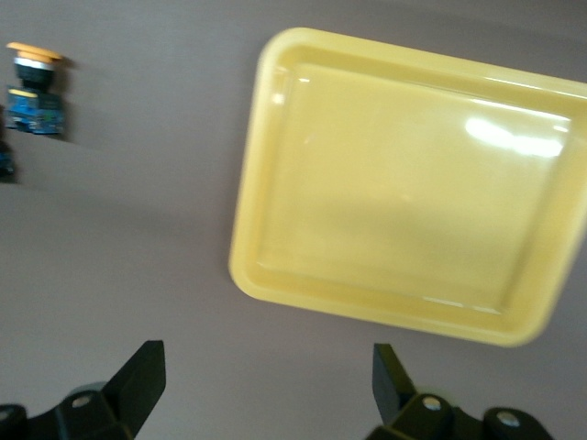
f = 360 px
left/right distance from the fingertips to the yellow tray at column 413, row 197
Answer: Right 135 mm
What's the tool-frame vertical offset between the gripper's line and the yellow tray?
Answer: Up 60 mm
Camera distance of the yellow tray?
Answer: 368 mm
